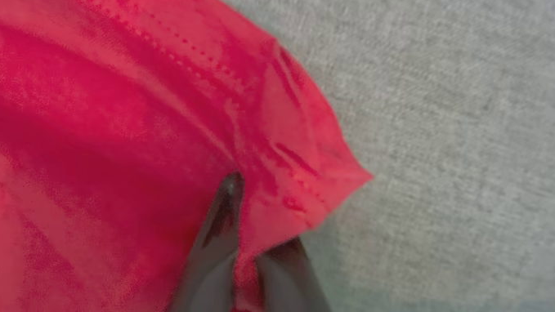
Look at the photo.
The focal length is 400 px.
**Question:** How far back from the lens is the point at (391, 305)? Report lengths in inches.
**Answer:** approximately 4.0 inches

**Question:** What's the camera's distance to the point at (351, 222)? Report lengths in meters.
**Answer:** approximately 0.102 meters

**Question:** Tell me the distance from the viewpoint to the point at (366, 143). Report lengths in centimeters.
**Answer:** approximately 10.4 centimeters

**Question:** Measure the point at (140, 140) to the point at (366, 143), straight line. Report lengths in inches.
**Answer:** approximately 2.2 inches

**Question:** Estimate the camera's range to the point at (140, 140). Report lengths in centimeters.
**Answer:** approximately 9.6 centimeters

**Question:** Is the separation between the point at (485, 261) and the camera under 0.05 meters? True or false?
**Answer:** false

